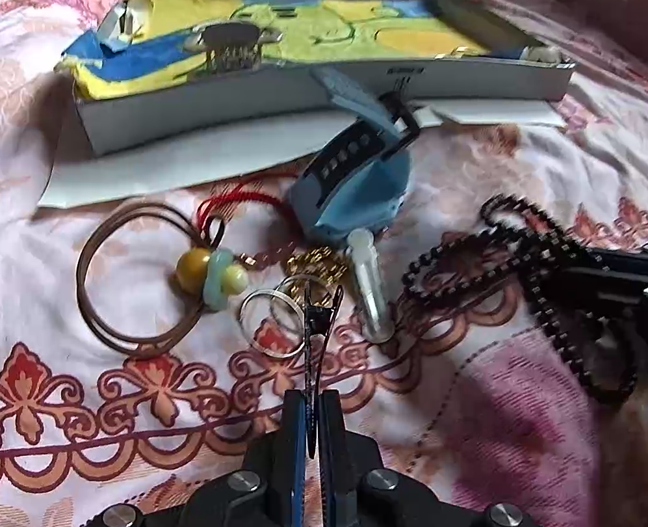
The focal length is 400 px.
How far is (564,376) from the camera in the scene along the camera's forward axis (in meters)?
0.12

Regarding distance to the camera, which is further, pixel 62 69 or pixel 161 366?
pixel 62 69

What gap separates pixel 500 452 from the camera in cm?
11.1

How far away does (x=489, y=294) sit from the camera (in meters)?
0.15

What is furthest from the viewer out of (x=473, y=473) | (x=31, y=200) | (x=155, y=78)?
(x=155, y=78)

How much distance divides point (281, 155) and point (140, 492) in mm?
166

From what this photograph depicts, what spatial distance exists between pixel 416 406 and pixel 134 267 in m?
0.12

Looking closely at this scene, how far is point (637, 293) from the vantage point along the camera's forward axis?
0.405 ft

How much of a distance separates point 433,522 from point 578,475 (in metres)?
0.08

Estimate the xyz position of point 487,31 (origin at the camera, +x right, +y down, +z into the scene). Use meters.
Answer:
(0.163, -0.235, 0.328)

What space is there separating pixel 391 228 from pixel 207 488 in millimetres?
157

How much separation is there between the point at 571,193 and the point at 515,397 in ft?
0.46

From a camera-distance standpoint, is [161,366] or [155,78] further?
[155,78]

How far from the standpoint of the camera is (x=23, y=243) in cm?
13.9

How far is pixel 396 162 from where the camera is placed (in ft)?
0.59

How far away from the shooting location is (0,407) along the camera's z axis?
95 millimetres

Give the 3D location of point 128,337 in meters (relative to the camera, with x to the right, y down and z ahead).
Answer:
(-0.071, 0.026, 0.132)

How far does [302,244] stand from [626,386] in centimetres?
16.4

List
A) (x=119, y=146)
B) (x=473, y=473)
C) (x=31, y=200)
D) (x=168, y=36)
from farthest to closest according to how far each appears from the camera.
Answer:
(x=168, y=36)
(x=119, y=146)
(x=31, y=200)
(x=473, y=473)

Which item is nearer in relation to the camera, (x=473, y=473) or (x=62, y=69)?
(x=473, y=473)

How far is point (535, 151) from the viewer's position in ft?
0.70

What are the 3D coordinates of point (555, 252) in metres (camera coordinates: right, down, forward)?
(0.099, -0.007, 0.152)

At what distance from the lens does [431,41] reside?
31.5 cm
